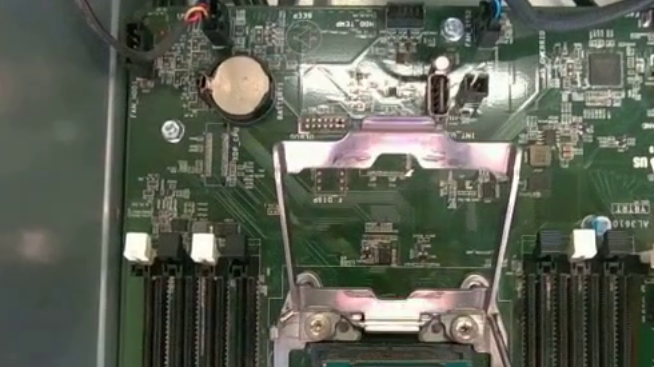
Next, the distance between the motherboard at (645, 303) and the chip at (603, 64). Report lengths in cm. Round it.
~8 cm

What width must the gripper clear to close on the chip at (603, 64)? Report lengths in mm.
~12 mm

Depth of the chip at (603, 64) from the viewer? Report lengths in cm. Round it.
~18 cm

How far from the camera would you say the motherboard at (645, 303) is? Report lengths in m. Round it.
~0.16 m

